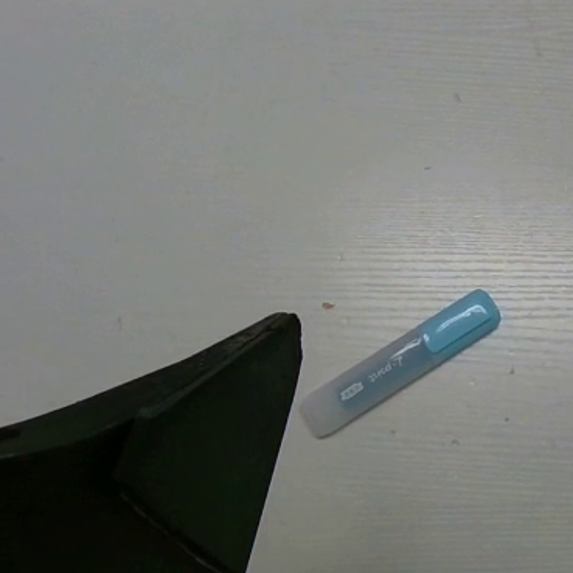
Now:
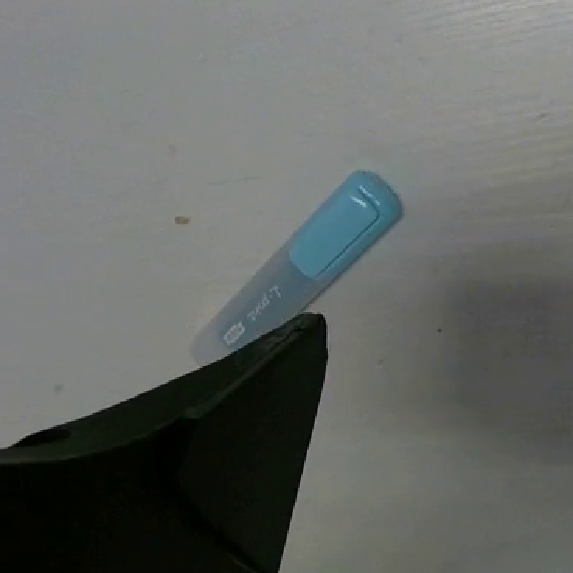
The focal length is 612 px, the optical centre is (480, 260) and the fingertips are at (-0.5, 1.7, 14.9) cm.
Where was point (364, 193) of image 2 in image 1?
[483, 301]
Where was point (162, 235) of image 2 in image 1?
[308, 313]
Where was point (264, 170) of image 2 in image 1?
[406, 280]
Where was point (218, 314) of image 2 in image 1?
[339, 376]
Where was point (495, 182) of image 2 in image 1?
[566, 314]
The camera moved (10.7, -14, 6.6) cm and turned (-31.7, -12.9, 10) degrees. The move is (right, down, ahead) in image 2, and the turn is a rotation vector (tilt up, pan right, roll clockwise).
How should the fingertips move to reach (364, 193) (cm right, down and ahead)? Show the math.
Same point in image 1: (483, 301)
Lens distortion: small
Without the rotation = (483, 301) rotated by (31.7, 12.9, -10) degrees = (611, -83)
Disparity in y = -83 - 193 = -276 px
Pixels from centre = -83 - 260 = -343 px
Depth = (focal length × move down - pixels from centre × move ahead) / disparity = (612 × (-14) - (-343) × 6.6) / (-276) = (-8568 - (-2263.8)) / (-276) = -6304.2 / (-276) = 22.8 cm
Right of the camera = (x - centre x) × depth / focal length = (364 - 480) × 22.8 / 612 = -4.3 cm
Down from the camera = (y - centre y) × depth / focal length = (193 - 260) × 22.8 / 612 = -2.5 cm
Offset = (right, down, depth) - fingertips = (-4.3, -2.5, 22.8) - (-0.5, 1.7, 14.9) = (-3.8, -4.2, 7.9) cm
Would the fingertips close on that exact spot? no
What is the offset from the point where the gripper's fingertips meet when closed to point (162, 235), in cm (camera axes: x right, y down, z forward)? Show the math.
Same point in image 1: (308, 313)
Lens distortion: small
Without the rotation = (308, 313) rotated by (31.7, 12.9, -10) degrees = (424, -23)
Disparity in x = 424 - 162 = 262 px
Pixels from centre = 424 - 480 = -56 px
Depth = (focal length × move right - pixels from centre × move ahead) / disparity = (612 × 10.7 - (-56) × 6.6) / 262 = (6548.4 - (-369.6)) / 262 = 6918 / 262 = 26.4 cm
Right of the camera ≈ -13.9 cm
Down from the camera ≈ -1.1 cm
Offset = (right, down, depth) - fingertips = (-13.9, -1.1, 26.4) - (-0.5, 1.7, 14.9) = (-13.4, -2.8, 11.5) cm
Would the fingertips close on that exact spot? no
